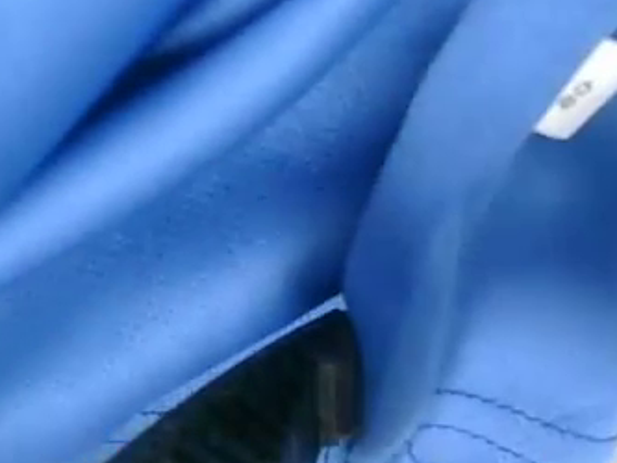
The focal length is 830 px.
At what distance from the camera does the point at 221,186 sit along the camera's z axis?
0.116 meters

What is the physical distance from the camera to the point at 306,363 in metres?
0.117

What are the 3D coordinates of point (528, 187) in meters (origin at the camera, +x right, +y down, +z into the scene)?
(0.030, -0.006, 0.110)

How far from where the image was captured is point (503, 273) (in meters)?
0.118

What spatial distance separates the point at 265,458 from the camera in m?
0.101

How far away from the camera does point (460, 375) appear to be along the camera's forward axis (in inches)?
4.99

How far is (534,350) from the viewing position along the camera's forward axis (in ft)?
0.402

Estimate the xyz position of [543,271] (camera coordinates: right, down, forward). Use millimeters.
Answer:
(33, 6, 116)

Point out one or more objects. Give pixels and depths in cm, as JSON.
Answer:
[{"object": "hem", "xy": [519, 452], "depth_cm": 13.2}, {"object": "white tag", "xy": [588, 91], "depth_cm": 10.1}]

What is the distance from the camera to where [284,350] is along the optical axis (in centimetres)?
11.8

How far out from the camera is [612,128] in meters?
0.104
